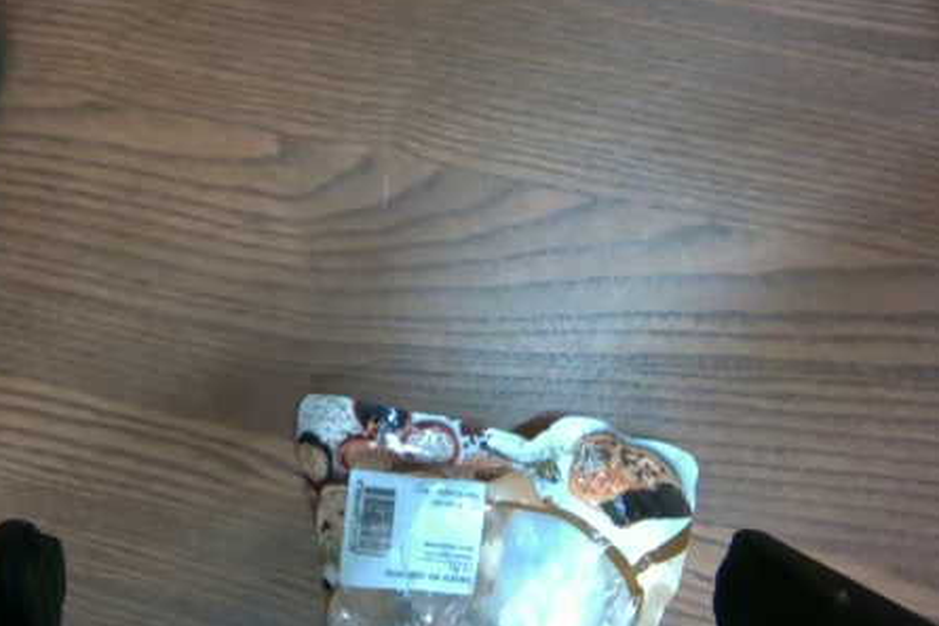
**Question:** How far off is the barcode from whoever took this picture?
**Answer:** Somewhere near 24.5 cm.

**Question:** How wide must the gripper open to fit around the white label at (412, 515)?
**Answer:** Probably around 4.8 cm.

**Question:** Let me check the distance from the barcode at (374, 496) to the packet at (501, 538).
**Answer:** It comes to 4.8 cm.

